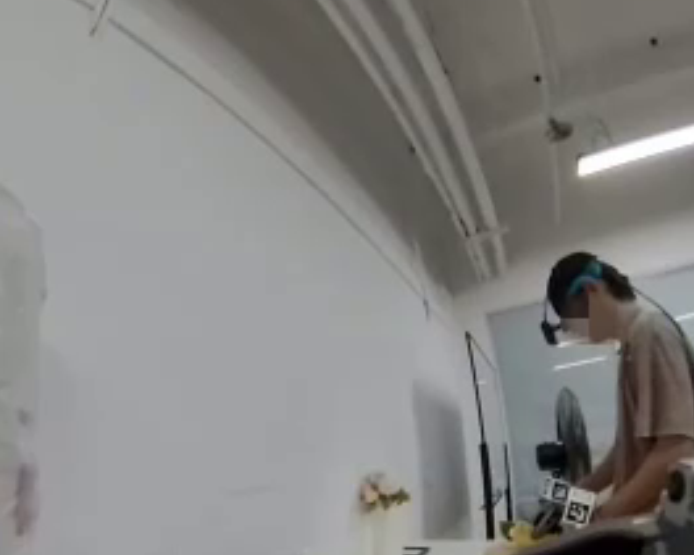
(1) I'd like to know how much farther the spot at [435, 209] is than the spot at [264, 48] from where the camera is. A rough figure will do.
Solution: Roughly 2.1 metres.
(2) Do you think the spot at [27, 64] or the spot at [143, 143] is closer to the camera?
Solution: The closer one is the spot at [27, 64].
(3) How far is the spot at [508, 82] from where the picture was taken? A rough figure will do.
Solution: Somewhere near 3.2 metres.
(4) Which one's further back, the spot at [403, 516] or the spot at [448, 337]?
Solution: The spot at [448, 337], by depth.
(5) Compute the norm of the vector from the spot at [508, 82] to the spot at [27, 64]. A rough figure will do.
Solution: About 3.5 metres, straight-line.
